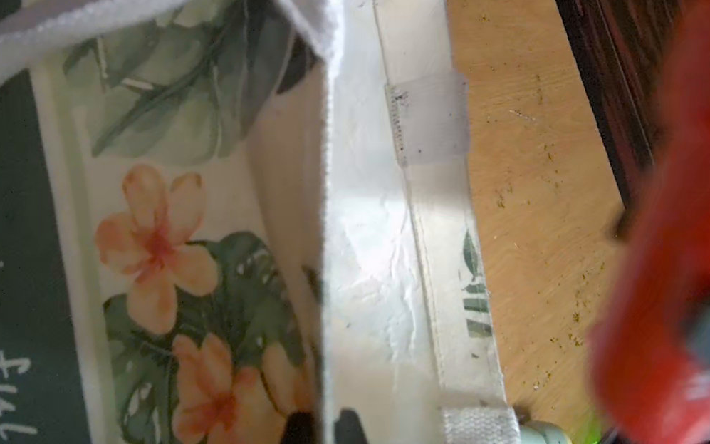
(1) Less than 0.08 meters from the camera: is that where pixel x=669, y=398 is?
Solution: no
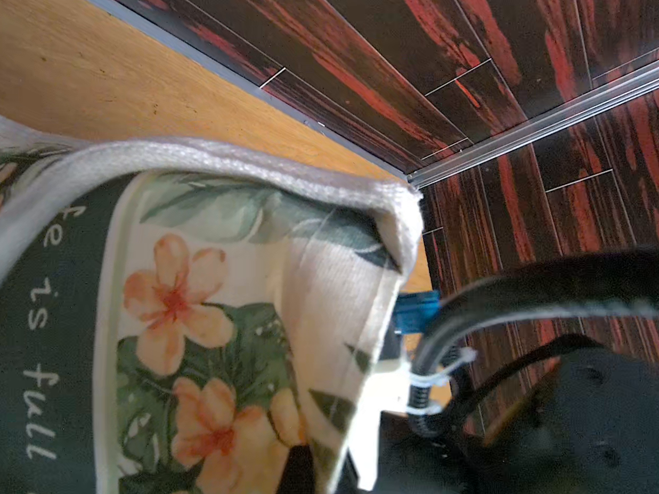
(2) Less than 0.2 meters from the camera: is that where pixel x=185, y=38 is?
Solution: no
